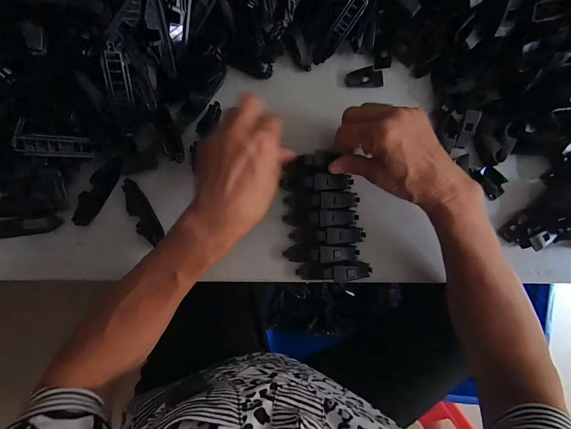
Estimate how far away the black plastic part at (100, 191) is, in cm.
30.2
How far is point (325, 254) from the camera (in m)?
0.299
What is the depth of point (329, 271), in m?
0.307
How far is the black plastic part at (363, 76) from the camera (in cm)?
32.8
